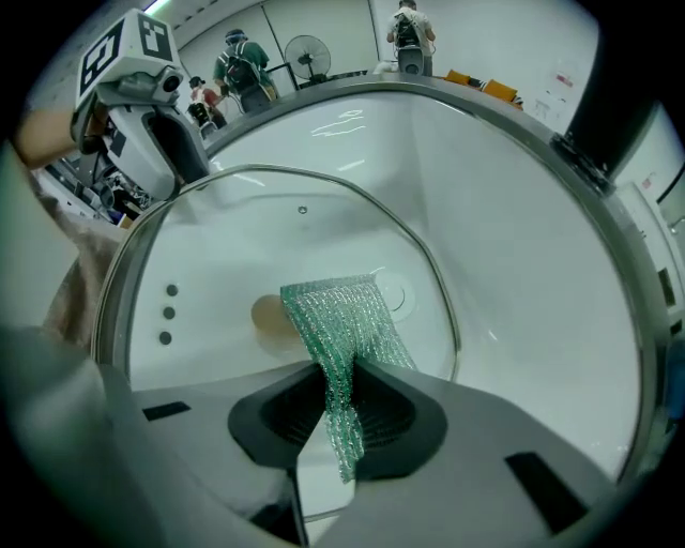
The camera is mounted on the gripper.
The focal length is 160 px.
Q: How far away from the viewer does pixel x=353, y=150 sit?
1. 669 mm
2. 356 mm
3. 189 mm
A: 3.
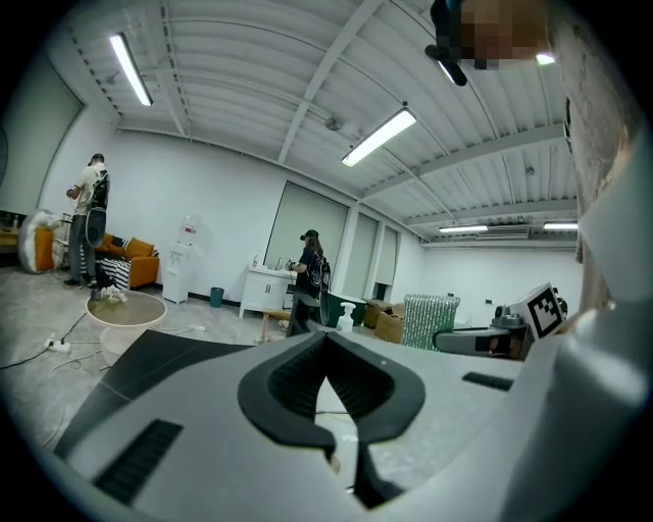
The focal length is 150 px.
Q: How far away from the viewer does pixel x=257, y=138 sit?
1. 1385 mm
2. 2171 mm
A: 2.
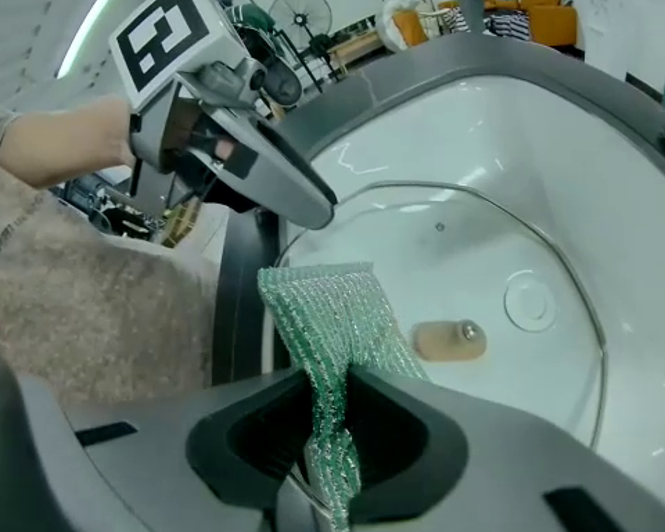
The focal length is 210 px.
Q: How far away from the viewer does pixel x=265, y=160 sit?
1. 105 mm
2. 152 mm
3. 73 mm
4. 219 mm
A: 1.
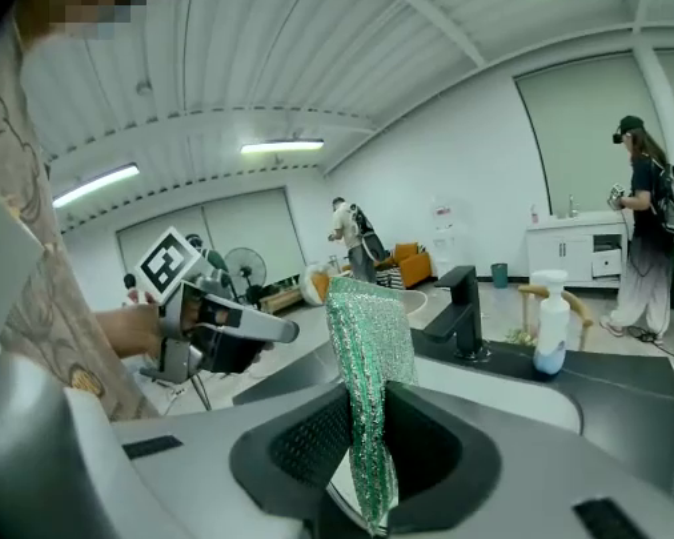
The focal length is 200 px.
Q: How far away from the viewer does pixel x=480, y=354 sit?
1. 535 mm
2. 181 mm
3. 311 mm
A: 3.
